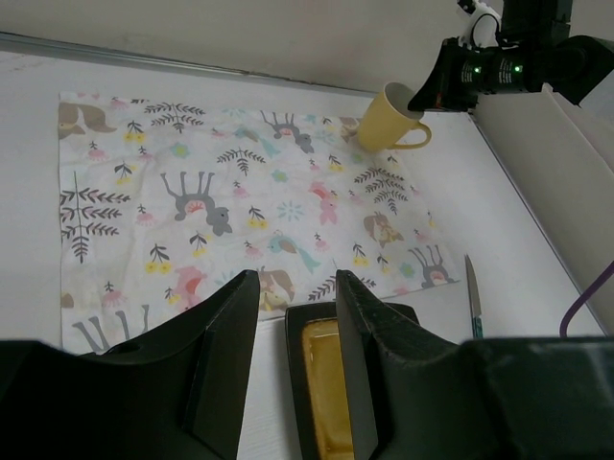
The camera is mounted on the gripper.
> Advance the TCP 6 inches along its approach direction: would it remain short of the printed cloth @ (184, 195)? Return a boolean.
true
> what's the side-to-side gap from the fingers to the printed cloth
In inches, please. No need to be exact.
left: 6
